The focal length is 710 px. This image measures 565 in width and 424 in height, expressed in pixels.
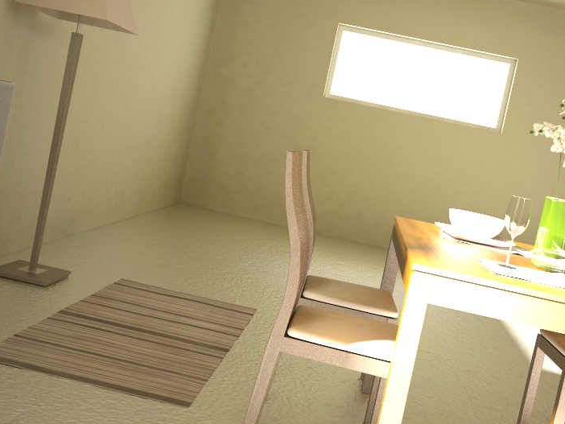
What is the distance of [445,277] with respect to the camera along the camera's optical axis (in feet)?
6.55

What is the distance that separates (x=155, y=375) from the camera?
9.68ft

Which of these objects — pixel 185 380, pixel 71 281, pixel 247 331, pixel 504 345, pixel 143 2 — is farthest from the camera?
pixel 143 2

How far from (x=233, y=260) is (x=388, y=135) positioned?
3.03 meters

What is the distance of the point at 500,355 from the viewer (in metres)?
4.38

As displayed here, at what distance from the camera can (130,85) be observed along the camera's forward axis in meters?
5.81

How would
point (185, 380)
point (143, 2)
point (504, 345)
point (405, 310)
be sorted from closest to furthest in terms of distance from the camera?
point (405, 310) → point (185, 380) → point (504, 345) → point (143, 2)

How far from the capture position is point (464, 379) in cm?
374

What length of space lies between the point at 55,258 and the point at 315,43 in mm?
4400

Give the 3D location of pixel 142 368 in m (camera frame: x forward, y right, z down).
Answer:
(3.00, -0.57, 0.64)

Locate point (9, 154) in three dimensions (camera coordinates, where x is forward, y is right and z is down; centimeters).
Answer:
(413, -155, -33)

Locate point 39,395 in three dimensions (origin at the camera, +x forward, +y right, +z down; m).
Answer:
(2.57, -0.84, 0.64)

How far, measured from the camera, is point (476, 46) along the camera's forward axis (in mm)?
7711

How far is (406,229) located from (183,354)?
1170mm

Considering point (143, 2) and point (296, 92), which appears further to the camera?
point (296, 92)

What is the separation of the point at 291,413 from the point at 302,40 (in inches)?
228

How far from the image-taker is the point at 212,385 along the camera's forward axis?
2970 millimetres

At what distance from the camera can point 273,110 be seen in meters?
8.05

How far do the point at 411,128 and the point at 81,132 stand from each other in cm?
402

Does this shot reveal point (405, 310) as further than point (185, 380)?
No

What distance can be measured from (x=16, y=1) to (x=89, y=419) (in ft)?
7.42

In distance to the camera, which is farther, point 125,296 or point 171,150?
point 171,150

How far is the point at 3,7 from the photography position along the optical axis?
3.70 m
